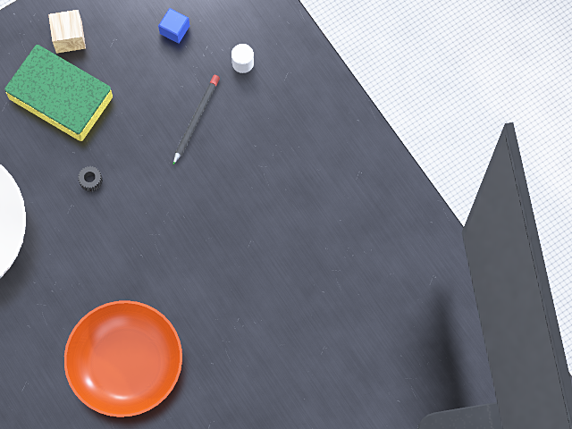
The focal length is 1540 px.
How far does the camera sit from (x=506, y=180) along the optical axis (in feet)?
4.76

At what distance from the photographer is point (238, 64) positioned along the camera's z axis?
6.326ft

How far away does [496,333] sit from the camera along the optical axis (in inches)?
64.29

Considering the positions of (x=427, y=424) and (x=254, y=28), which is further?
(x=254, y=28)

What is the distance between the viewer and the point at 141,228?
189.2 cm

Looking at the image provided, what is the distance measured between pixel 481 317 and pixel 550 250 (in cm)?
104.2

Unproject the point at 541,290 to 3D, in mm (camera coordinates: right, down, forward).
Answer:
(228, 67, 1374)

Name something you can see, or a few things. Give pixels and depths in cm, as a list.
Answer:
- sponge (59, 92): 191.0 cm
- block (67, 31): 192.8 cm

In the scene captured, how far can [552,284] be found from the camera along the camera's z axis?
2.71m

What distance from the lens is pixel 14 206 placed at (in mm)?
1870

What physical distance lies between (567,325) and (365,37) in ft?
2.12

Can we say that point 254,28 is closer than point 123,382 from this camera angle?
No

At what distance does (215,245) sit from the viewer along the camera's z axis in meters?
1.89

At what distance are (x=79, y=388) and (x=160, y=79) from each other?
40.9 centimetres

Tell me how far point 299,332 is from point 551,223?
39.47 inches

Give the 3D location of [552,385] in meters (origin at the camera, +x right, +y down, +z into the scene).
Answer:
(0.240, 0.154, 1.386)

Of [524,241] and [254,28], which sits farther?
[254,28]

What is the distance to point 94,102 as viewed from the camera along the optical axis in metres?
1.91
